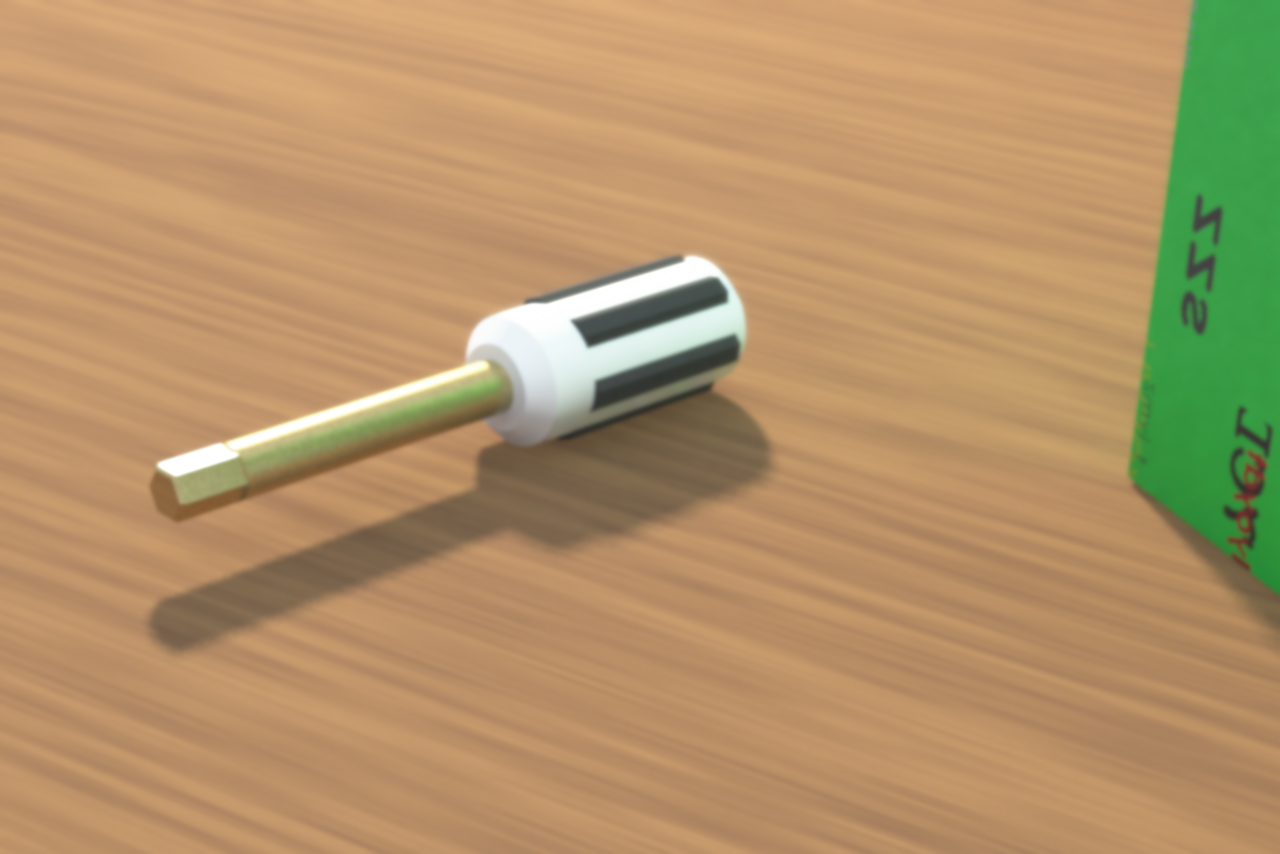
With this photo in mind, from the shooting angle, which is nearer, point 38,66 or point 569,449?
point 569,449

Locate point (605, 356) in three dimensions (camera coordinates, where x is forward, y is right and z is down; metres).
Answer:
(0.365, -0.005, -0.010)

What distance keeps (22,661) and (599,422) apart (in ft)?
0.317

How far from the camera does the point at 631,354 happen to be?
1.207ft

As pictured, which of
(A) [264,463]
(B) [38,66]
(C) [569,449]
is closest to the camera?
(A) [264,463]

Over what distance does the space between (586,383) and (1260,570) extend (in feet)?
0.305

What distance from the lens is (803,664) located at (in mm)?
316

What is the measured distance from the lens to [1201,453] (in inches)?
13.80

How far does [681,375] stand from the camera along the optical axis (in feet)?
1.231

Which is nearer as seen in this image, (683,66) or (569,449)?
(569,449)

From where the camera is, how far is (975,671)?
317 mm

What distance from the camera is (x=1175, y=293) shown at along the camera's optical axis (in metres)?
0.352

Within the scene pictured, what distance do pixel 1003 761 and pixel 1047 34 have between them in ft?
1.038

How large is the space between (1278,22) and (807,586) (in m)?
0.091

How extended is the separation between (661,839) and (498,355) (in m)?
0.100

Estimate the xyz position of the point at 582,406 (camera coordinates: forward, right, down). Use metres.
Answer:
(0.364, -0.008, -0.003)

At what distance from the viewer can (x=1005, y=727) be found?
0.305m

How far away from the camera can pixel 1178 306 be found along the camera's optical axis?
352 mm

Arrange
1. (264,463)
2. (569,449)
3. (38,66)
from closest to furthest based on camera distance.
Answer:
(264,463) → (569,449) → (38,66)

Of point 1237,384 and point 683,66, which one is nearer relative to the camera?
point 1237,384

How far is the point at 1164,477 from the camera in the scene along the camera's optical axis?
1.180 feet

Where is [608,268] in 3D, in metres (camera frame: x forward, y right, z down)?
(0.436, -0.005, -0.026)
